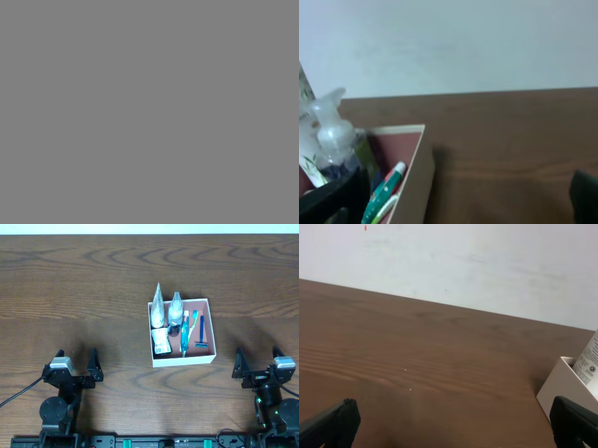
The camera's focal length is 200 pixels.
The axial distance from the jaws to the toothpaste at pixel (384,190) is 15.1 cm.
Compared with the jaws, the toothpaste at pixel (384,190) is off to the left.
The box at pixel (417,168) lies at roughly 26.7 cm from the camera.
Moving straight along its axis, the tool tip reaches the level of the bottle at pixel (333,134) after 14.0 cm.
